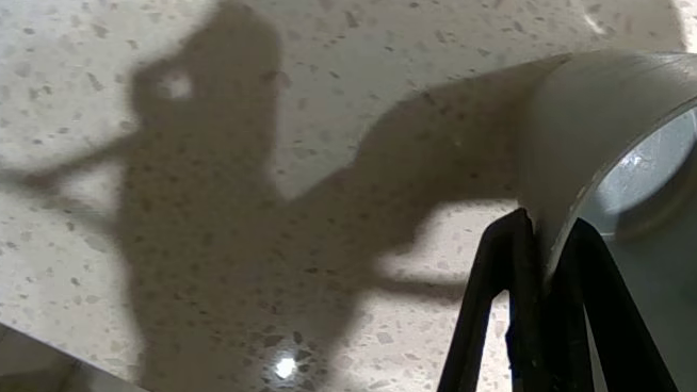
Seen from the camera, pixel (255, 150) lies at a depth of 235 mm.
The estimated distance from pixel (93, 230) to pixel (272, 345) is 70 mm.
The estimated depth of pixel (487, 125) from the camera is 224 mm.
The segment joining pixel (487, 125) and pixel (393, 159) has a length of 32 mm.
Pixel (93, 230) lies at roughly 249 mm from the camera.
